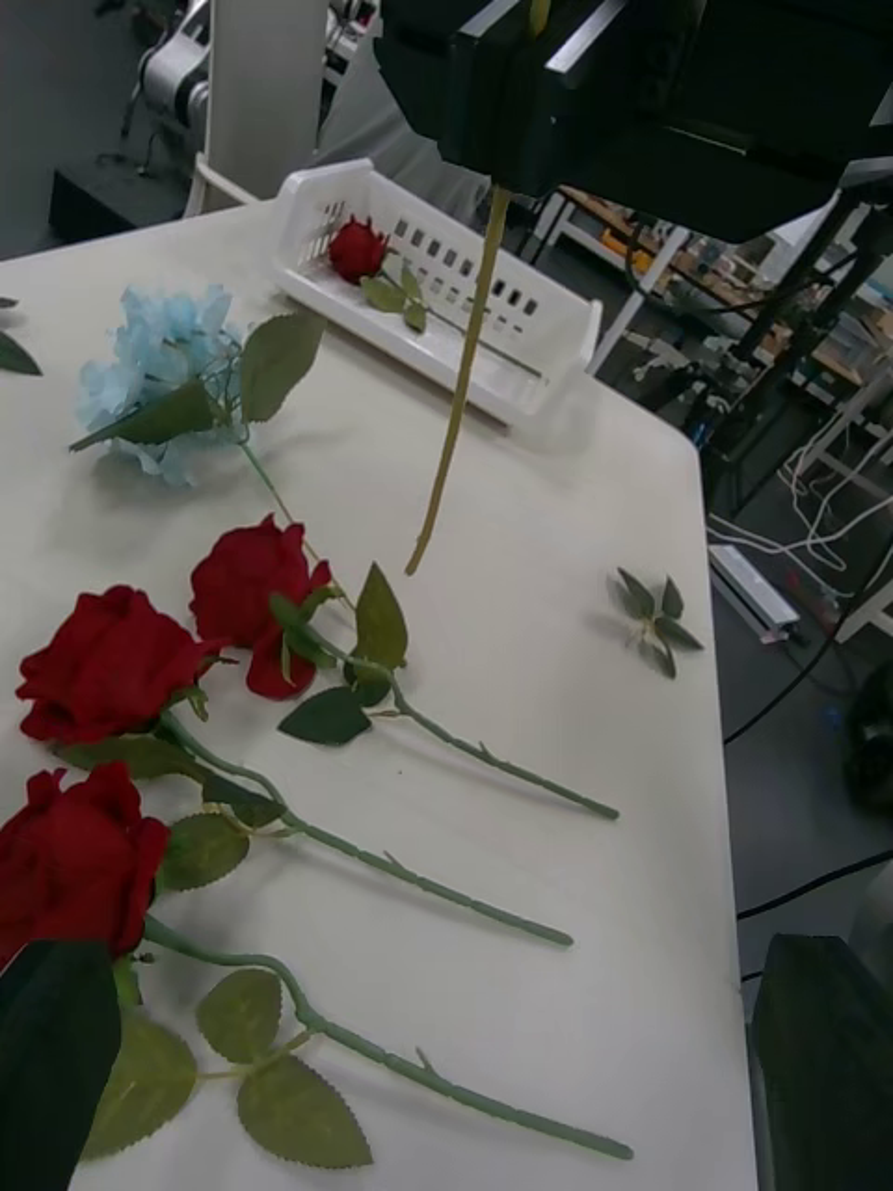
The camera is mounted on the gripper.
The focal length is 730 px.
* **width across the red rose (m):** 0.070
